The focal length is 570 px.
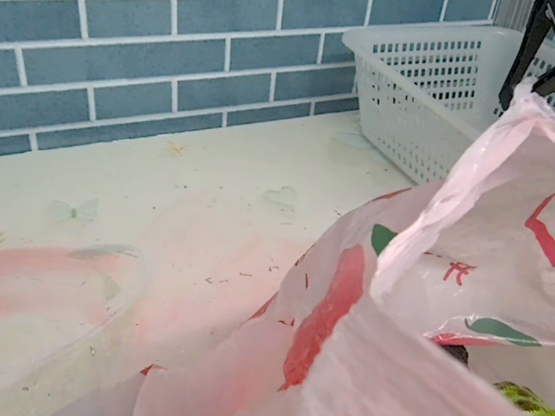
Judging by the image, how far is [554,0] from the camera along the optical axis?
0.350 metres

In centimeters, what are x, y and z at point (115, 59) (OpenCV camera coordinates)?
(-16.8, -14.1, 63.0)

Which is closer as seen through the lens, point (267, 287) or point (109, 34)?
point (267, 287)

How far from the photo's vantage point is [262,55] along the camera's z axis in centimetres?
70.5

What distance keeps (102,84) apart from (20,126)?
91 millimetres

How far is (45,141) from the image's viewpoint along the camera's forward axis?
0.633m

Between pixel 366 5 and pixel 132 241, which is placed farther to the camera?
pixel 366 5

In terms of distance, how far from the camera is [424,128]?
1.854 feet

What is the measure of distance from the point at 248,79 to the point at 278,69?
40 millimetres

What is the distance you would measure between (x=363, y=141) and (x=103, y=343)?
0.395 metres

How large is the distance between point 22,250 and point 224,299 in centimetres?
16.7

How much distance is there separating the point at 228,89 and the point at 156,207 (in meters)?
0.220

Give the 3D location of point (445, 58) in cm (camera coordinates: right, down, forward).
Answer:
(21.4, -17.3, 74.1)

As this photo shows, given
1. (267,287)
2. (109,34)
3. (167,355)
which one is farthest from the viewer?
(109,34)

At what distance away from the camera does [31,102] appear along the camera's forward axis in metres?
0.610

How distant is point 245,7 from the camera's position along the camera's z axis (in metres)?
0.669

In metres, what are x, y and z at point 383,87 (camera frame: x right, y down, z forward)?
(0.113, -0.115, 0.617)

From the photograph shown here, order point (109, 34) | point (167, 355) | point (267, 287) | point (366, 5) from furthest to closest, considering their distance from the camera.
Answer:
1. point (366, 5)
2. point (109, 34)
3. point (267, 287)
4. point (167, 355)

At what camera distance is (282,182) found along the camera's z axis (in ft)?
1.931

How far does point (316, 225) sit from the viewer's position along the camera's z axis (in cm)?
53.5

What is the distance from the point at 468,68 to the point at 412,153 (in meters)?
0.227

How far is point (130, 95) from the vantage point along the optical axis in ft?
2.148

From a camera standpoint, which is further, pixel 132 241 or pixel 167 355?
pixel 132 241
